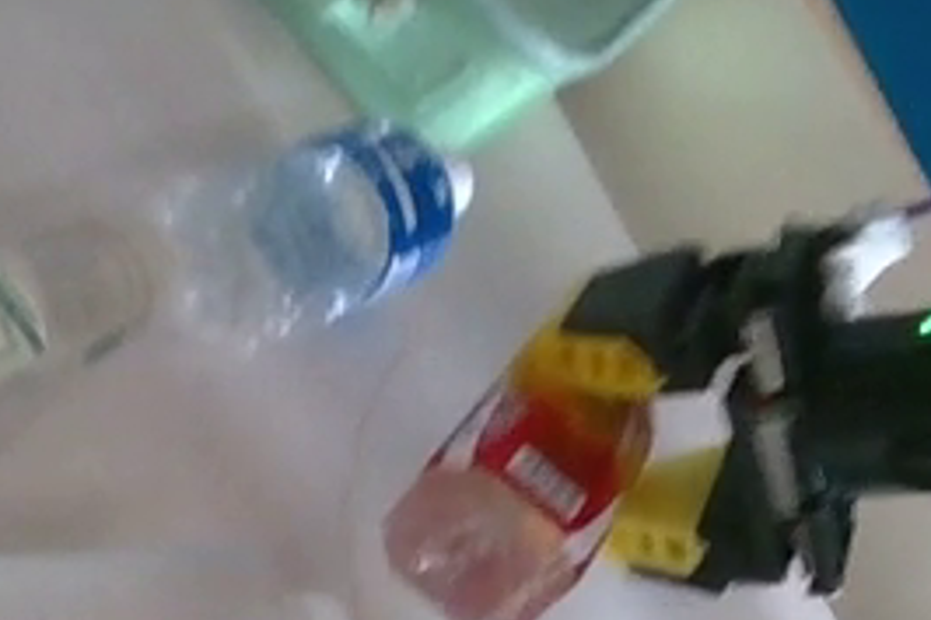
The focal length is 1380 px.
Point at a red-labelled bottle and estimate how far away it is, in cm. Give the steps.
Location: (502, 523)
Edge pixels: (437, 606), (597, 397)
Size in the image = sqrt((597 - 437)^2 + (606 - 397)^2) = 263 px
Real size ≈ 8.1 cm
Depth = focal length * real size / size in the image = 1380 * 8.1 / 263 = 42.5 cm
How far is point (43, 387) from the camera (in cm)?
37.4
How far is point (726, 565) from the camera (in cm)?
43.7
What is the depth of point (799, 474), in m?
0.41
